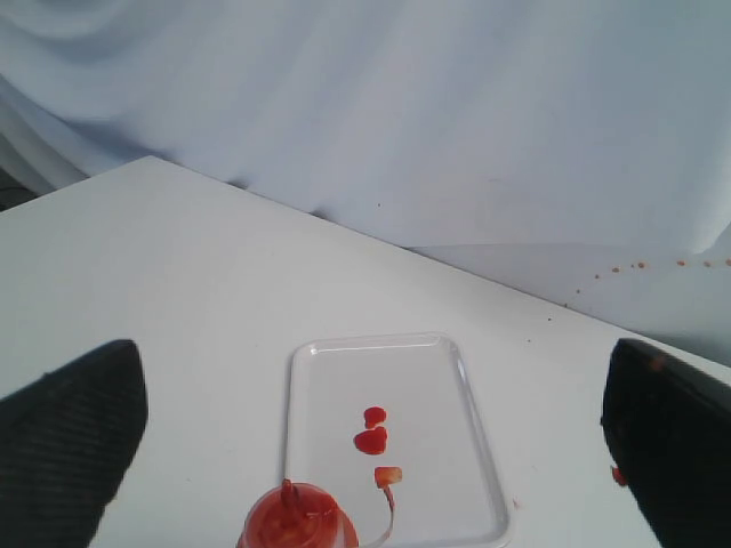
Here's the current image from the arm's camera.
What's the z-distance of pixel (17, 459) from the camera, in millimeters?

81

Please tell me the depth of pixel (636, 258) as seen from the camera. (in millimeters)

642

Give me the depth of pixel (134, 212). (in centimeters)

95.7

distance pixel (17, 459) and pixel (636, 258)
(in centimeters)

66.5

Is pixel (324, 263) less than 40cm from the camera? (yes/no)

No.

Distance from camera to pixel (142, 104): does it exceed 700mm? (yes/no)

Yes.

